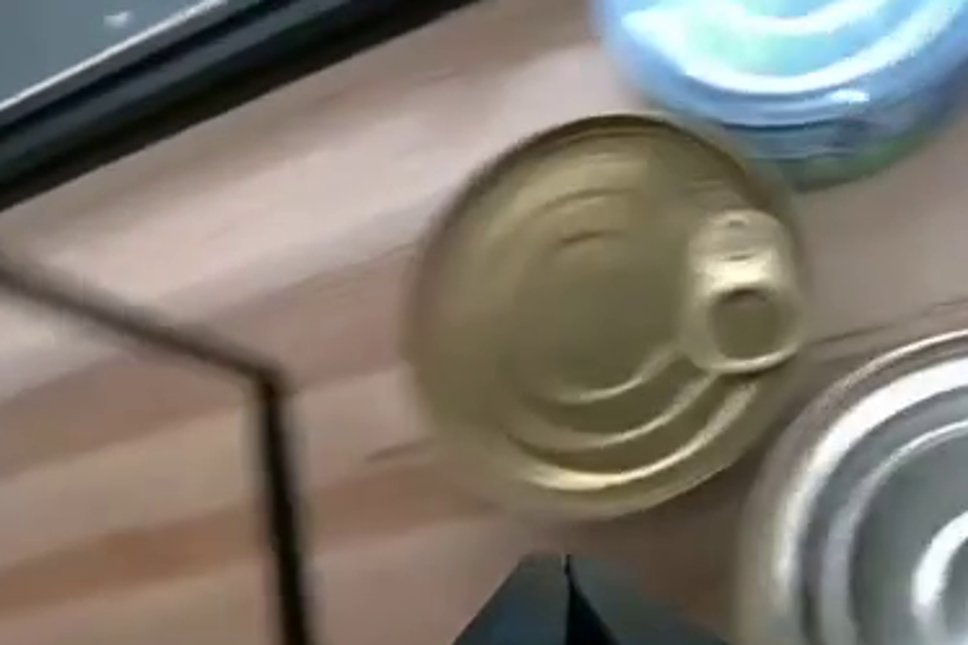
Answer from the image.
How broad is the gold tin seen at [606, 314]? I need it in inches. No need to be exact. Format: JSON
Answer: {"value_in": 3}
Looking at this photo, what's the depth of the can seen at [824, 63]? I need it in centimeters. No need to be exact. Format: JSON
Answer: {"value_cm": 17}
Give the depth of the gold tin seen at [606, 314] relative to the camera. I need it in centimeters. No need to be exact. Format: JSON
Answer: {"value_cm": 18}
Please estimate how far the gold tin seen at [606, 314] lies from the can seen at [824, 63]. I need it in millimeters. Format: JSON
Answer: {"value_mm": 65}
